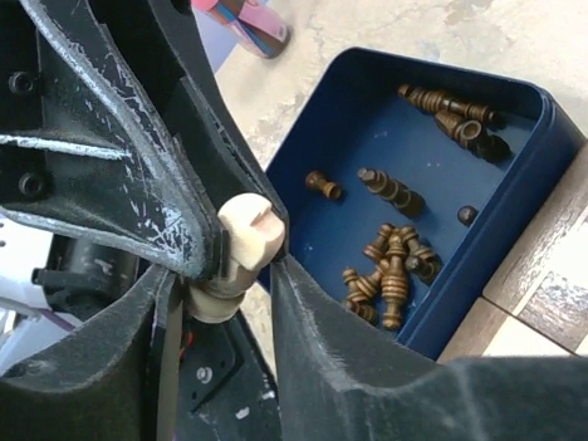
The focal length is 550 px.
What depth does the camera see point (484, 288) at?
Point (484, 288) is at a depth of 309mm.
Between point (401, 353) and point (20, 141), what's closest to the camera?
From the camera's viewpoint, the closer of point (401, 353) and point (20, 141) is point (401, 353).
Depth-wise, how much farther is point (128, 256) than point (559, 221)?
Compared with point (559, 221), point (128, 256) is farther from the lens by 138mm.
